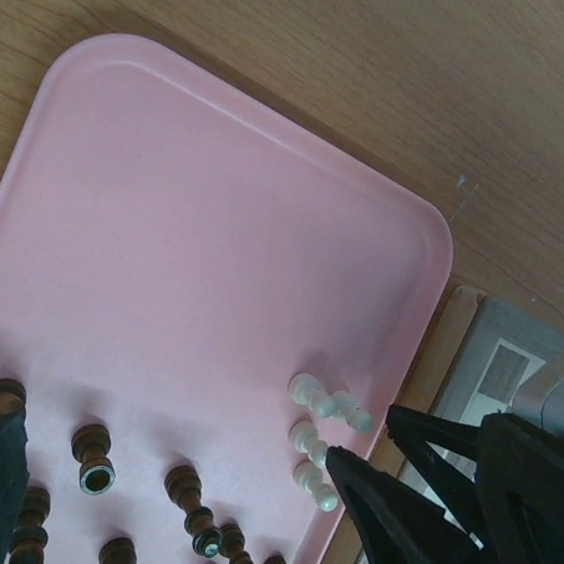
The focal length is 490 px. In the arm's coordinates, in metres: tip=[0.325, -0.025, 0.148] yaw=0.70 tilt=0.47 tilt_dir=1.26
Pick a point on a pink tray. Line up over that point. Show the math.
Pink tray: at (182, 252)
Going straight down, the gripper lands at: (133, 293)
Error right in the picture ~ 0.023 m
Error up in the picture ~ 0.016 m
Picture right, in the arm's axes = (cos(yaw), sin(yaw)) = (cos(0.70), sin(0.70)) = (0.765, 0.644)
Picture up, in the arm's axes = (-sin(yaw), cos(yaw)) = (-0.644, 0.765)
Move = error right * picture right + error up * picture up = 0.023 * (0.765, 0.644) + 0.016 * (-0.644, 0.765) = (0.007, 0.027) m
New position = tip + move = (0.325, -0.025) + (0.007, 0.027) = (0.332, 0.002) m
Length of the move = sqrt(0.007**2 + 0.027**2) = 0.028 m
Already lined up (within 0.02 m)? 0.028 >= 0.02, so no
